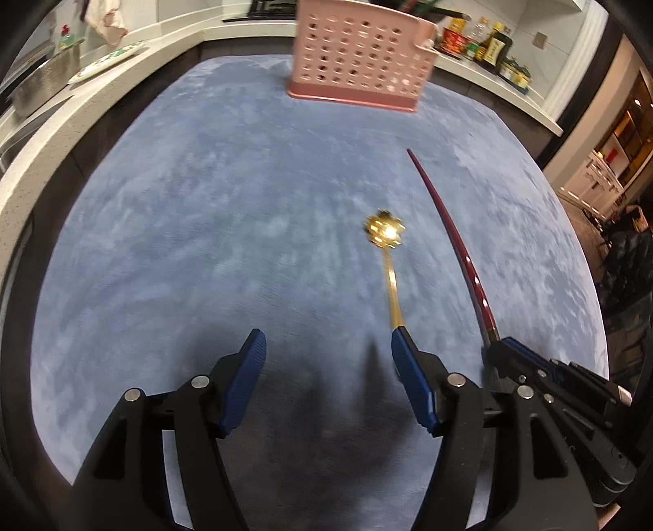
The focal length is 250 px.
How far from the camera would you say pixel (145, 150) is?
19.5 cm.
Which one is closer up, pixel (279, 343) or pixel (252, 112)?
The closer one is pixel (279, 343).
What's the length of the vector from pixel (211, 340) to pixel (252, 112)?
Estimated: 24.5 cm.
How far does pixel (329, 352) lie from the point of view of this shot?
Roughly 14.0 cm.
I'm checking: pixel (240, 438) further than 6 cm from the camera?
yes
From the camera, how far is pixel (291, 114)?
Close to 24.7 cm.
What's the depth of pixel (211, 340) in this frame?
Close to 13.2 cm.
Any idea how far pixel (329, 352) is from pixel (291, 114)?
Around 24.9 cm.
